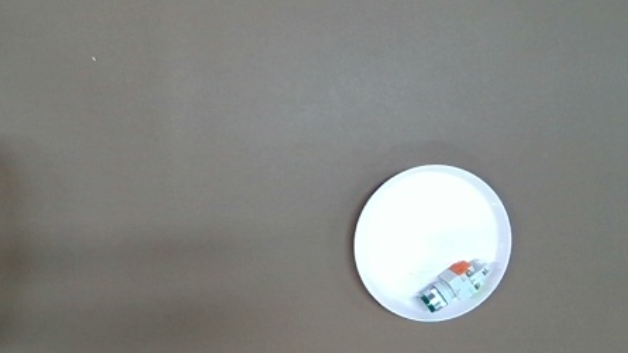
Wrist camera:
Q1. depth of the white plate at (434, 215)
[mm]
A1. approx. 641 mm

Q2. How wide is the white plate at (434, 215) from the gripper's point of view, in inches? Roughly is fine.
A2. approx. 7 in

